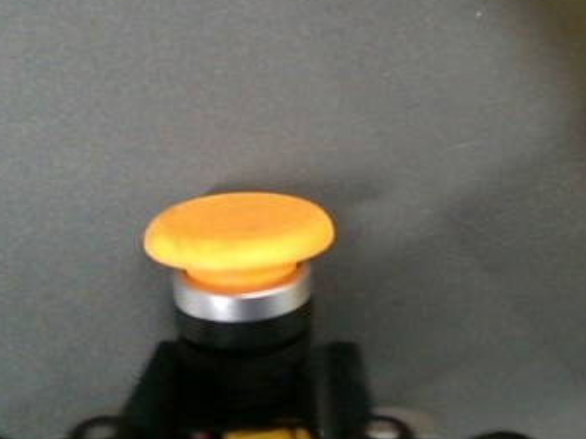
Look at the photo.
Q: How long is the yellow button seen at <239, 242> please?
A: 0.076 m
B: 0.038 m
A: B
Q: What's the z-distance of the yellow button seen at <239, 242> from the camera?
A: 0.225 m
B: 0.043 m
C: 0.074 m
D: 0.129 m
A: D
